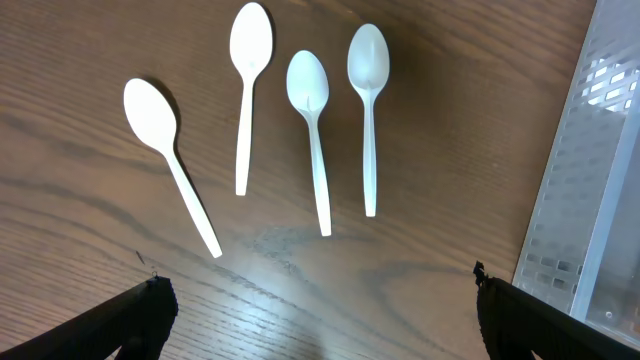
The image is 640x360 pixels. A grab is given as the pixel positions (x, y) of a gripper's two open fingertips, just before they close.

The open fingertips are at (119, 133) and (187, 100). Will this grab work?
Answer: Yes

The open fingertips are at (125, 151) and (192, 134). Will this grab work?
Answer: No

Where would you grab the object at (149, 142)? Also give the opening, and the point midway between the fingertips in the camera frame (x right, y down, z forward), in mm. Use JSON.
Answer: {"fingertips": [[123, 134], [183, 100]], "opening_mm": 60, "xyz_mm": [-150, -56, 286]}

